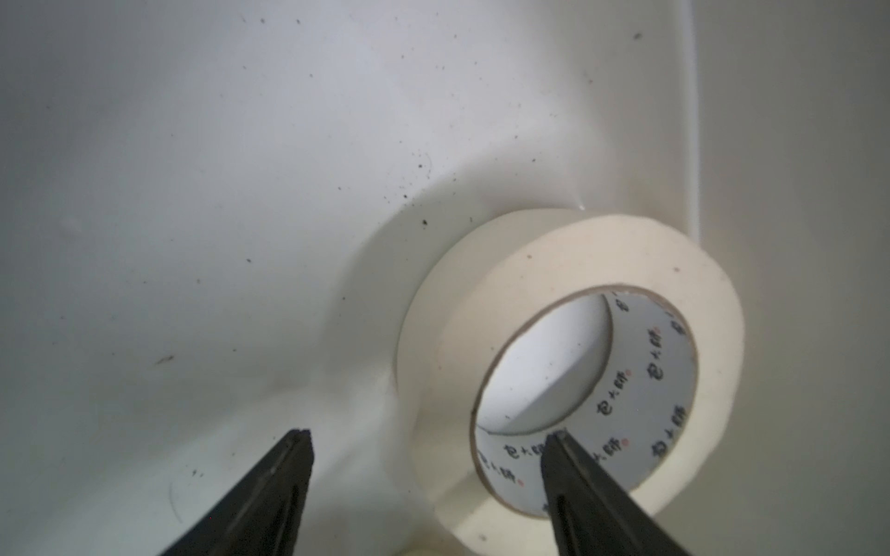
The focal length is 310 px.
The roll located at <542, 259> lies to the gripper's right.
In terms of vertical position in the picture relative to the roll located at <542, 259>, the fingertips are further down.
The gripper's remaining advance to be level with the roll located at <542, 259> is 1.4 centimeters.
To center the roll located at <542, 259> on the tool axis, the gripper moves 3.0 centimeters right and 5.2 centimeters up.
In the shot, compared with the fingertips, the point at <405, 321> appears higher.
